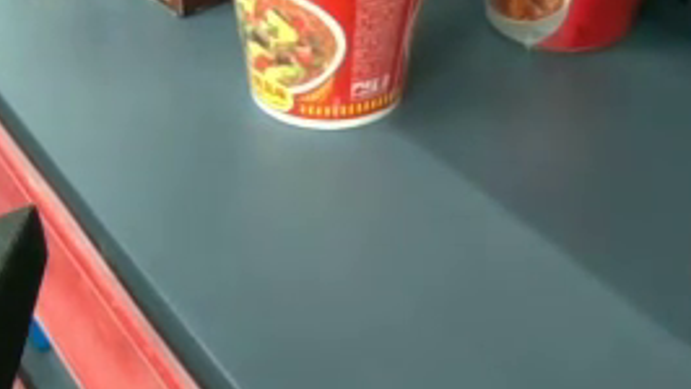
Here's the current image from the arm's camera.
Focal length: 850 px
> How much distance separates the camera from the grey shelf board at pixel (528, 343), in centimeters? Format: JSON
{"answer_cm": 28.1}
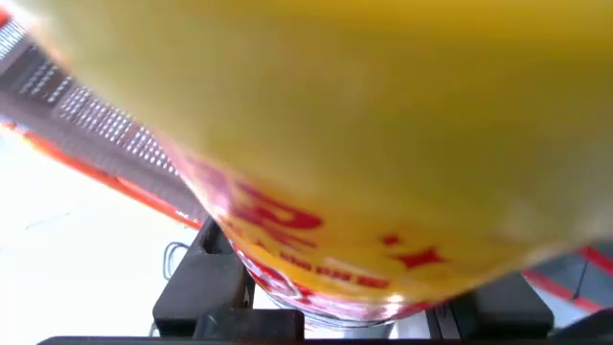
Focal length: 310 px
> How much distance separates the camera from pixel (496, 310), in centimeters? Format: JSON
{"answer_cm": 6.9}
